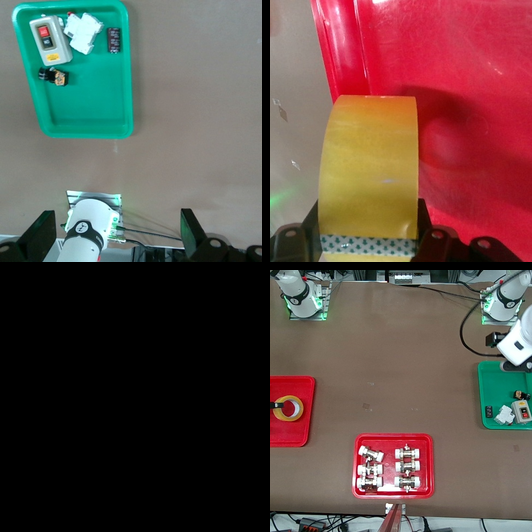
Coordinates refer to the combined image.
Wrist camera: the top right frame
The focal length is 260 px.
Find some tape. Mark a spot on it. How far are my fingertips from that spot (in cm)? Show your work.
Where the fingertips would meet: at (373, 212), depth ≈ 16.4 cm
Tape: at (368, 170), depth ≈ 13.1 cm
Forward = object depth - fingertip depth = 13.1 - 16.4 = -3.3 cm
Right of the fingertips ≈ 0.0 cm
Down from the fingertips ≈ -3.3 cm
Distance = √(forward² + right² + down²) = √((-3.3)² + 0.0² + (-3.3)²) = 4.7 cm
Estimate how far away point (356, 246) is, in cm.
13.1
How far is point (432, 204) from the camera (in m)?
0.236
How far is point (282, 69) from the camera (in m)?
0.387
